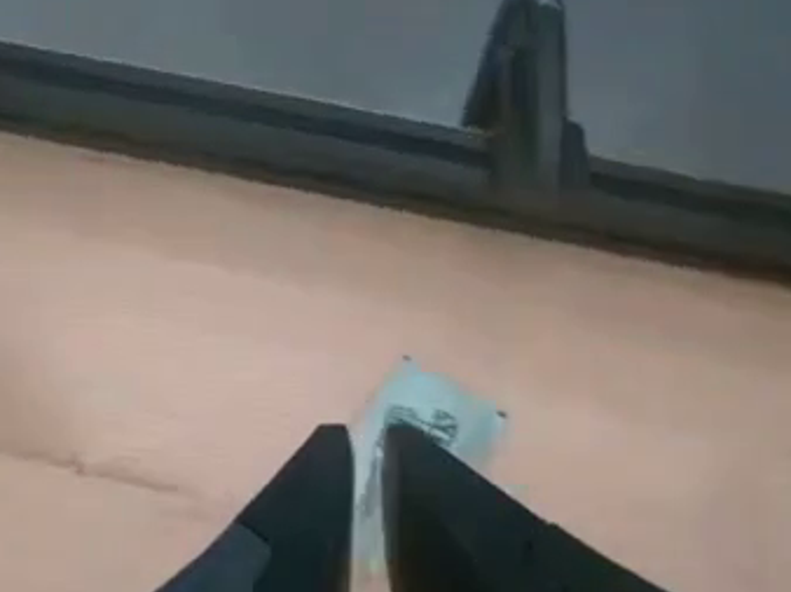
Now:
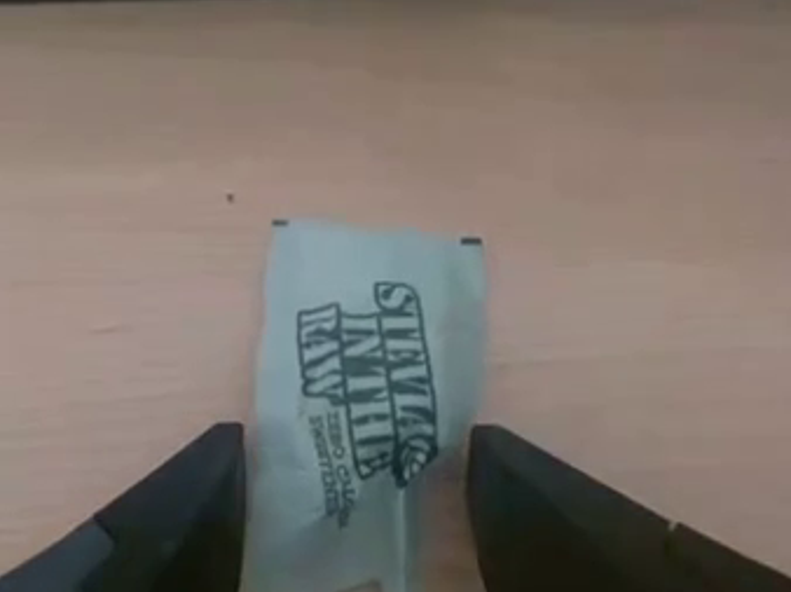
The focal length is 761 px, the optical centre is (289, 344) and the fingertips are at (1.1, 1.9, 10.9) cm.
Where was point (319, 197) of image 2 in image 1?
[424, 345]
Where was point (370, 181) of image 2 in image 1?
[455, 345]
